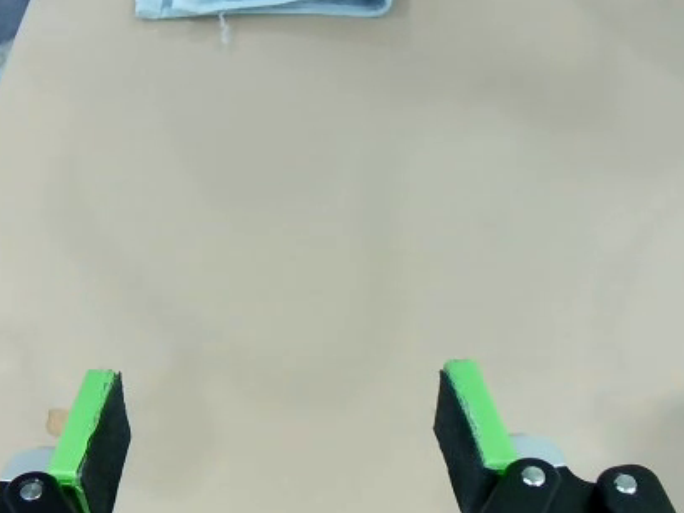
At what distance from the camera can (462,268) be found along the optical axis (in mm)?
358

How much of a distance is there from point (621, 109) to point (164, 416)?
36.4 centimetres

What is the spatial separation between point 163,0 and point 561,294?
329 mm

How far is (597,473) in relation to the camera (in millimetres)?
336

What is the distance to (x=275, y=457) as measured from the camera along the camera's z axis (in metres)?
0.32

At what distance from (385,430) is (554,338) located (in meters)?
0.12

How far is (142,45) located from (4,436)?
0.27 meters

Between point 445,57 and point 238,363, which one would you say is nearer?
point 238,363

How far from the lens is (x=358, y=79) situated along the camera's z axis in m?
0.38

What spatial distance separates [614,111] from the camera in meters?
0.40

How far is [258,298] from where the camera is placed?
343 millimetres

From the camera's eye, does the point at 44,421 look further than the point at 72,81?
No

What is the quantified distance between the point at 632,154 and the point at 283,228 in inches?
9.74

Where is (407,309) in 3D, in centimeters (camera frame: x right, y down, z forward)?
(3.8, 3.1, 34.9)

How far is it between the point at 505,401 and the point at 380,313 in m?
0.09

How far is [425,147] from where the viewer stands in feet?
1.23

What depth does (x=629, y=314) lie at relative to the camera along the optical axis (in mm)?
362

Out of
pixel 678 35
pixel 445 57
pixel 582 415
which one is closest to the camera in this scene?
pixel 582 415

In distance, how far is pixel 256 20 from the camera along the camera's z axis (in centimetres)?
38.7

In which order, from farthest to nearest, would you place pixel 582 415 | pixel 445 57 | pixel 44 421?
pixel 445 57 > pixel 582 415 > pixel 44 421

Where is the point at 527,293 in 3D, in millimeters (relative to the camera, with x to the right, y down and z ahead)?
(113, 23, 358)

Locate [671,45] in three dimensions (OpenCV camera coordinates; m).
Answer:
(0.268, -0.162, 0.418)

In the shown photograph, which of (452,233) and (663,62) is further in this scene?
(663,62)
